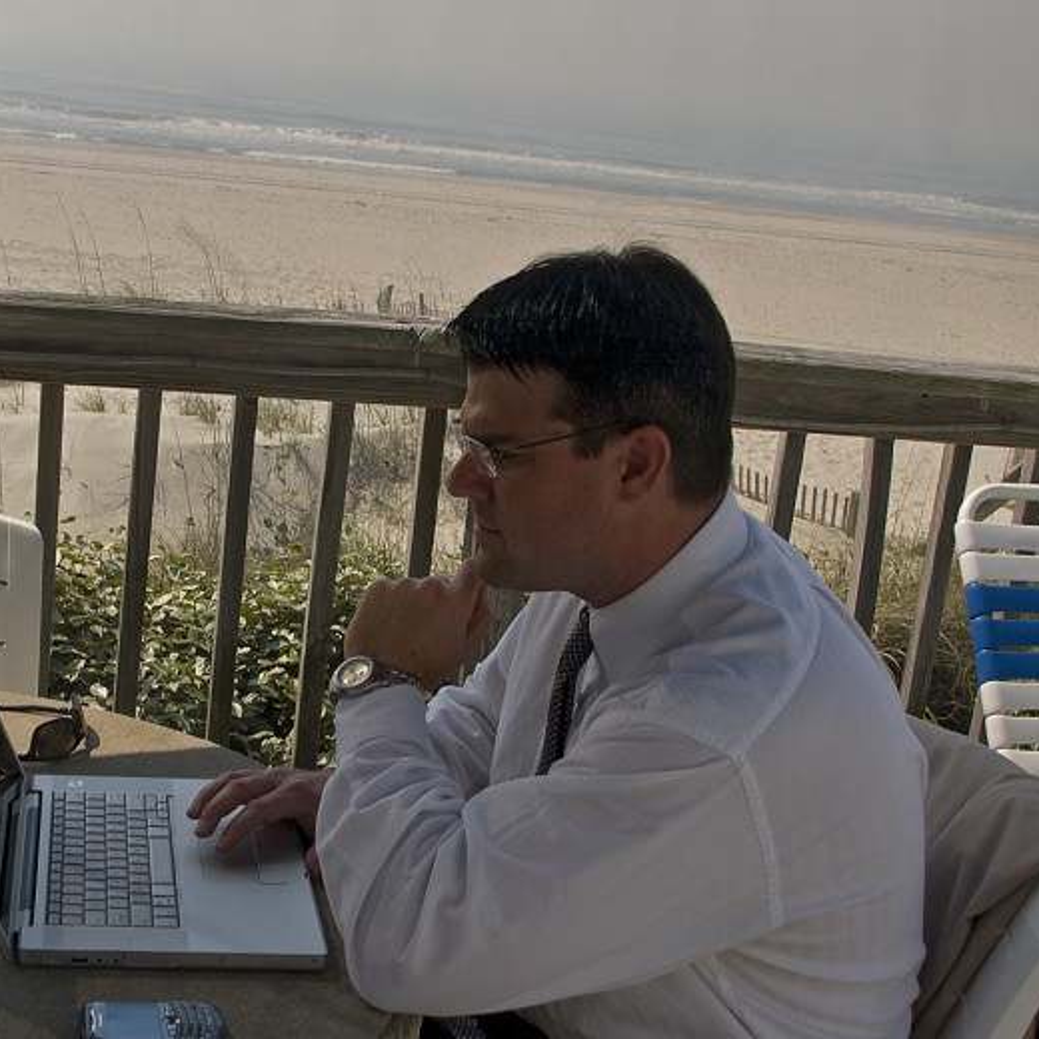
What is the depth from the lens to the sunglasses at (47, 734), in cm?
194.7
